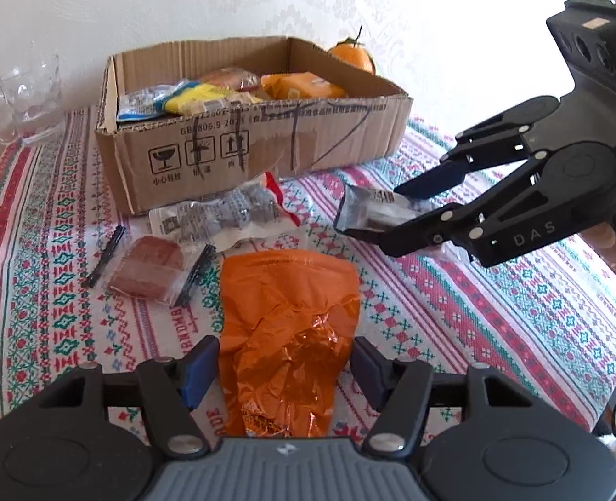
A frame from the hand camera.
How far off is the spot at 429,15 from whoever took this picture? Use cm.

52.5 cm

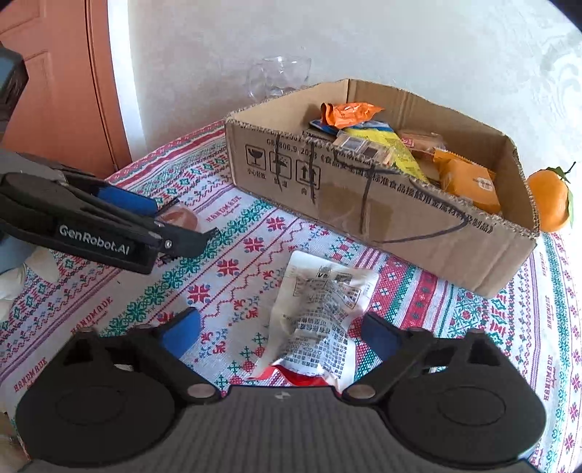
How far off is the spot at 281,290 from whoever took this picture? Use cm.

15.8 cm

